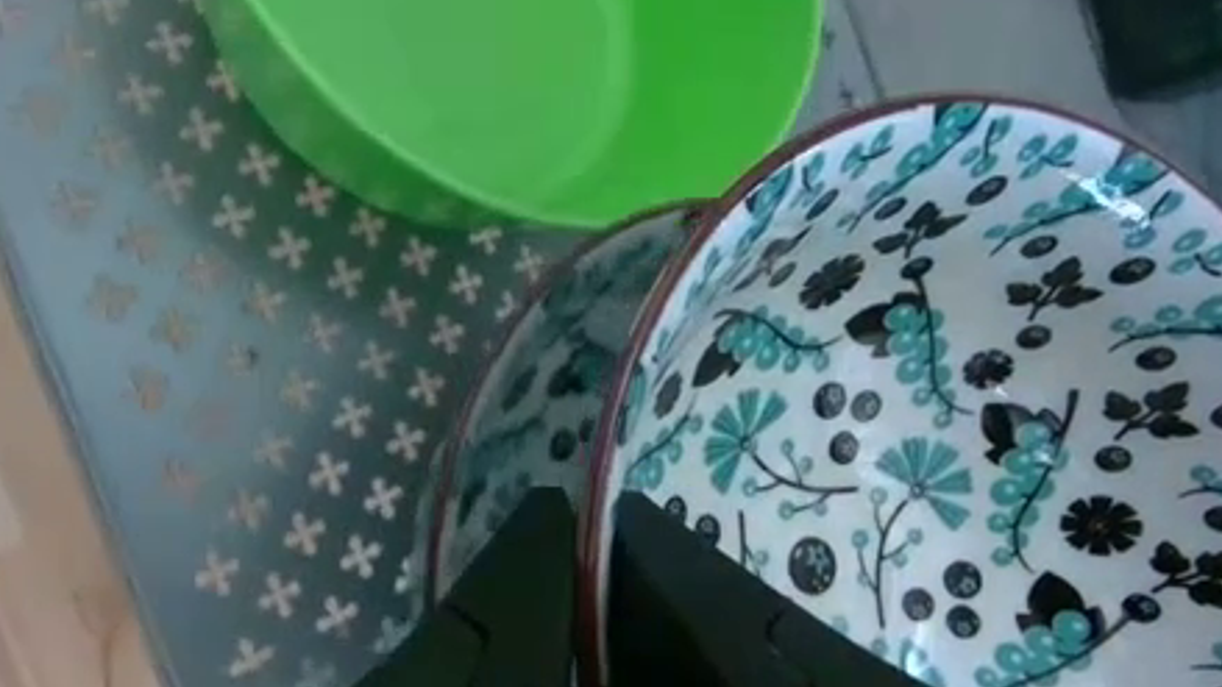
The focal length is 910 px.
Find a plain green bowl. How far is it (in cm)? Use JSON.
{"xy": [516, 31], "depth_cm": 19.1}
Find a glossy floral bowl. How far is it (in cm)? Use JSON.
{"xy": [986, 410], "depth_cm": 15.7}
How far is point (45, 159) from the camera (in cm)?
14.7
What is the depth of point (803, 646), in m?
0.068
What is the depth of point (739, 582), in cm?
8.0
